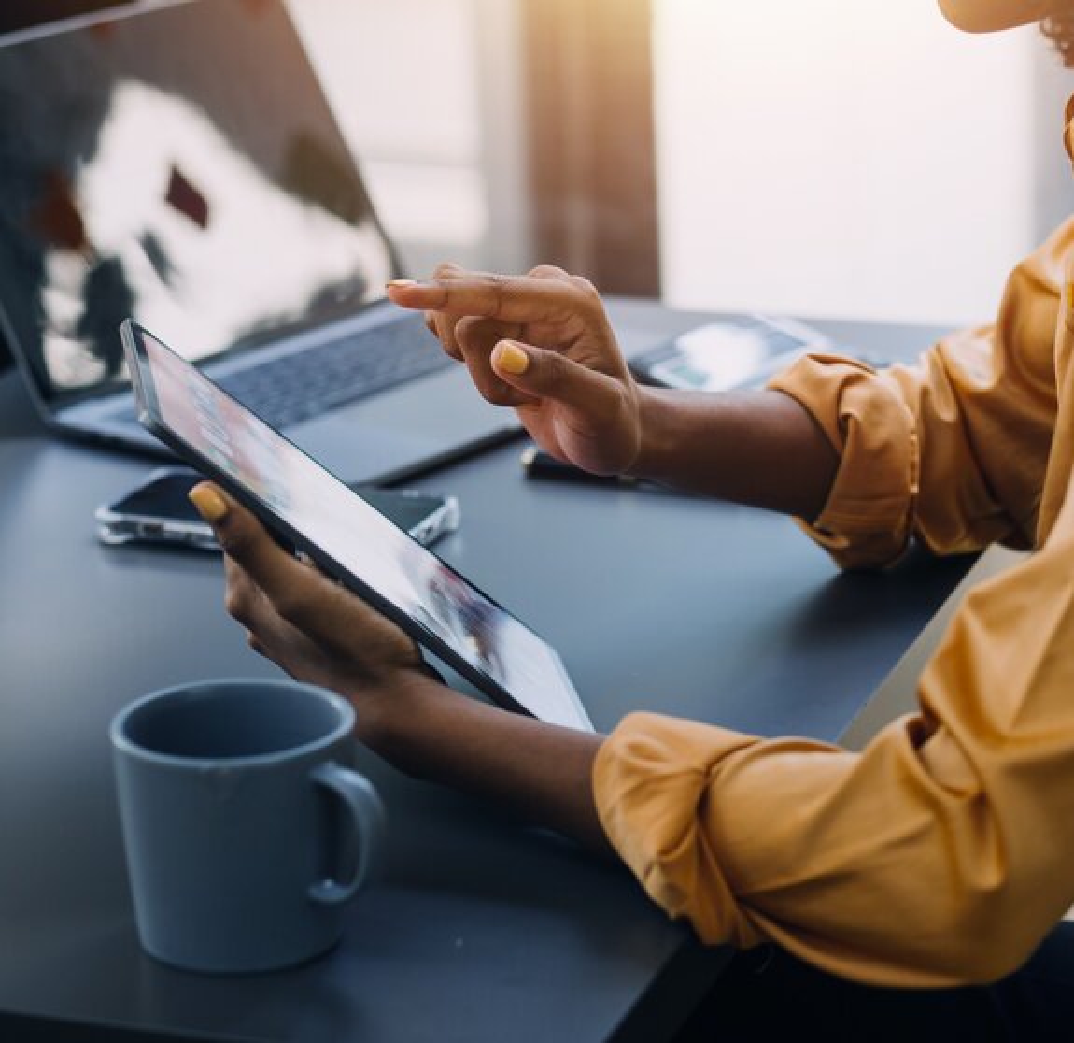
- measured depth of the tablet near (x=346, y=533): 1092 mm
- straight-line distance the gray ceramic mug near (x=241, y=823) to the tablet near (x=346, y=533): 172 mm
- the smartphone near (x=191, y=531) real-world length: 162 mm
- the gray ceramic mug near (x=241, y=823) span across: 84 mm
